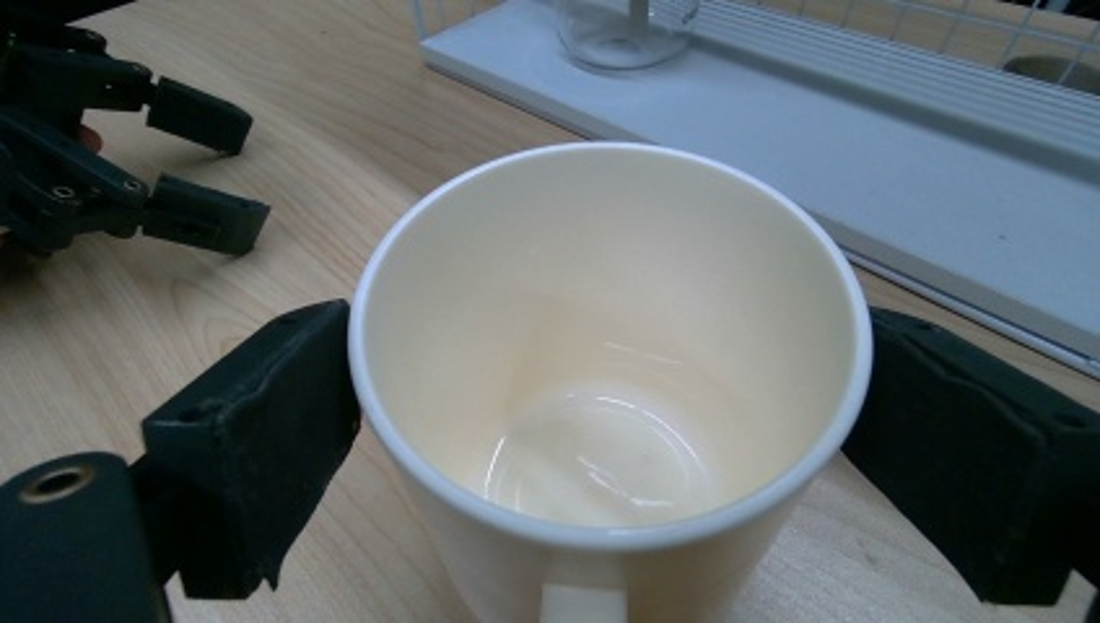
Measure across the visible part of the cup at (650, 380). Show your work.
Actual size ≈ 6.8 cm
Edge pixels: (357, 385), (868, 378)
Size in pixels = √((868 − 357)² + (385 − 378)²) = 511 px
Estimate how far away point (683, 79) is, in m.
0.276
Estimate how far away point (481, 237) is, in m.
0.111
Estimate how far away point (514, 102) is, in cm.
29.5
